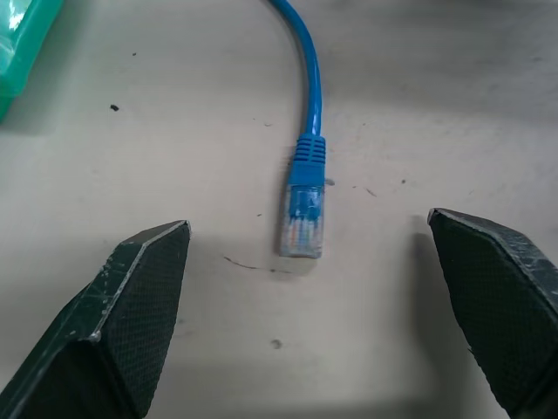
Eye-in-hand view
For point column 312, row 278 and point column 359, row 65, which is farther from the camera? point column 359, row 65
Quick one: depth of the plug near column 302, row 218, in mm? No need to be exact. 100 mm
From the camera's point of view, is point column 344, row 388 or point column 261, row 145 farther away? point column 261, row 145
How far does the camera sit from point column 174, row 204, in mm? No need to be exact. 109 mm
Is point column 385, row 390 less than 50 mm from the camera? nope
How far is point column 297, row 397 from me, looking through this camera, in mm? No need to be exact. 89 mm
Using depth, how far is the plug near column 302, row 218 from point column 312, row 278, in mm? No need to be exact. 18 mm
